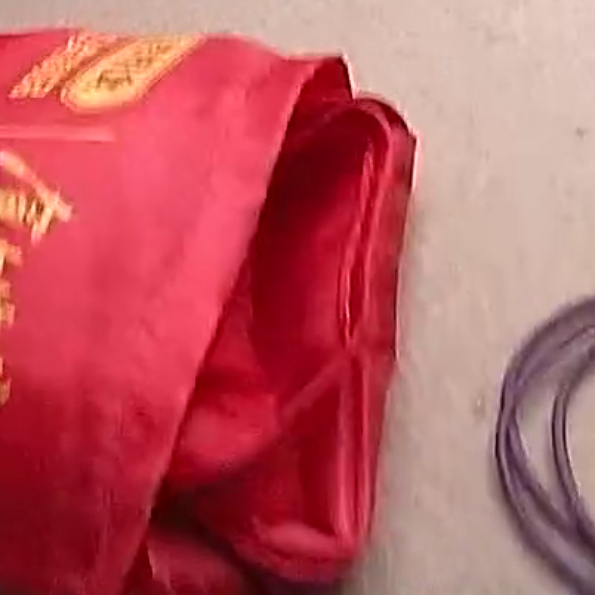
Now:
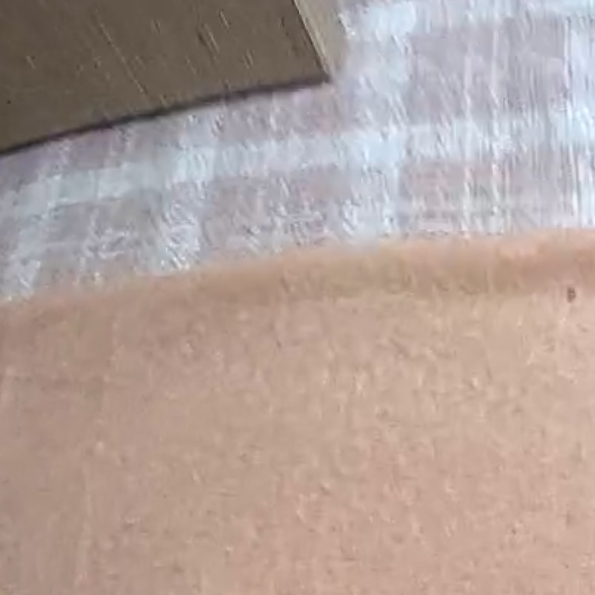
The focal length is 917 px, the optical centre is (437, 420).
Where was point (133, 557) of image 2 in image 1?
out of view
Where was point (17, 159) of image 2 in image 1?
out of view
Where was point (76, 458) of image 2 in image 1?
out of view
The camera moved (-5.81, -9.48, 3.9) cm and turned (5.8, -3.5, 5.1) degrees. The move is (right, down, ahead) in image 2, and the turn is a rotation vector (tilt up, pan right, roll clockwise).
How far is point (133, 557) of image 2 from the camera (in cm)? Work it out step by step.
In image 1: out of view, so can't triangulate
Depth by eye ≈ 18.0 cm
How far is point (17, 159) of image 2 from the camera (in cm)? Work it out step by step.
In image 1: out of view, so can't triangulate
Depth by eye ≈ 24.4 cm
